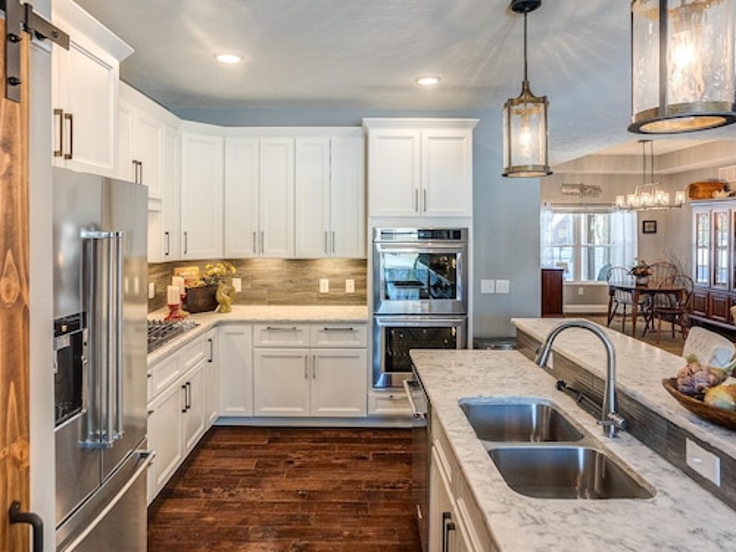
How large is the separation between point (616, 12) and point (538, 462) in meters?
2.33

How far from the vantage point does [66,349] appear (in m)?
1.78

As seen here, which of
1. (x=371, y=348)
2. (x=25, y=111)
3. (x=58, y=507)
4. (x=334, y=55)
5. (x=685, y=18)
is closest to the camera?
(x=25, y=111)

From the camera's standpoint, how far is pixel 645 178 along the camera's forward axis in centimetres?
1026

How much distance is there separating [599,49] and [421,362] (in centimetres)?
224

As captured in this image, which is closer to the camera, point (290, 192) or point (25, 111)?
point (25, 111)

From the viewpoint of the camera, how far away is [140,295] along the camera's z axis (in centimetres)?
232

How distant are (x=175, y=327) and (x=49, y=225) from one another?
247 cm

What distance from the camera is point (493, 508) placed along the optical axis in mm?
1272

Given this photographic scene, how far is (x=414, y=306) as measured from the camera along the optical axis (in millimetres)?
4155

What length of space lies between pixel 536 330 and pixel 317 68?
2.21m

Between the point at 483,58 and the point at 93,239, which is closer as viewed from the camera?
the point at 93,239

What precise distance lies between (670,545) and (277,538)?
6.80ft

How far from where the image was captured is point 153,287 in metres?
4.16

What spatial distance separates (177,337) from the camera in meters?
3.26

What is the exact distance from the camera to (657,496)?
1.35 m

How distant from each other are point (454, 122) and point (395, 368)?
6.55ft

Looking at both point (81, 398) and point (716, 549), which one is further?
point (81, 398)

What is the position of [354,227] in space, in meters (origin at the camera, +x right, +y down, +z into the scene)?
(-0.12, -0.41, 4.41)

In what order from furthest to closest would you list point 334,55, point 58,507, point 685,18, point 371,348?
1. point 371,348
2. point 334,55
3. point 58,507
4. point 685,18

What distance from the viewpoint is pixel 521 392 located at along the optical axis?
2299mm

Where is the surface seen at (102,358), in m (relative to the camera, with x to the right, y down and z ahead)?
(-1.00, 0.31, 1.94)

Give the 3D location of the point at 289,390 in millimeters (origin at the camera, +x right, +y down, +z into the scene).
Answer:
(-634, 920, 4175)
